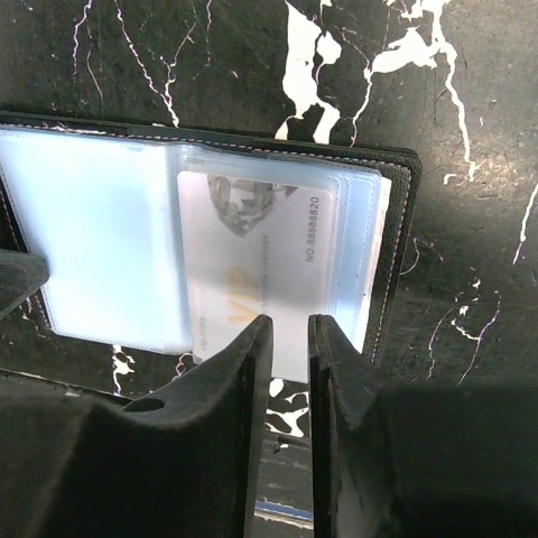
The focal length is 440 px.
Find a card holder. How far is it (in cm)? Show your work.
Location: (109, 201)
Opposite edges: (5, 223), (399, 265)
Size in pixels = √((399 − 5)² + (265 − 223)²) = 396 px
Real size ≈ 15.6 cm
Distance from the camera = focal length × real size / size in pixels = 440 × 15.6 / 396 = 17.3 cm
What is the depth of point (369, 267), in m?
0.165
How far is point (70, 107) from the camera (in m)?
0.153
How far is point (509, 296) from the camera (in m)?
0.175
